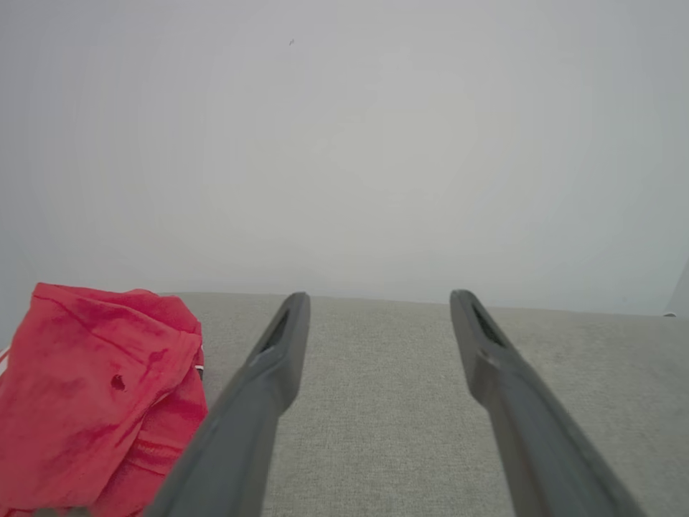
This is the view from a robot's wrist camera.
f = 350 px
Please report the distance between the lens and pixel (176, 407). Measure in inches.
About 9.5 in from the camera.
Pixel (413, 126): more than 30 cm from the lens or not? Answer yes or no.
yes
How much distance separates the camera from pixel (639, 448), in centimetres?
Looks like 25.0 cm.
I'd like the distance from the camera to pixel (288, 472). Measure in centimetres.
25.1 cm or so.
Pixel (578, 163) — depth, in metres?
0.561 m from the camera.
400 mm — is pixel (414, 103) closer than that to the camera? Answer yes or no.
no
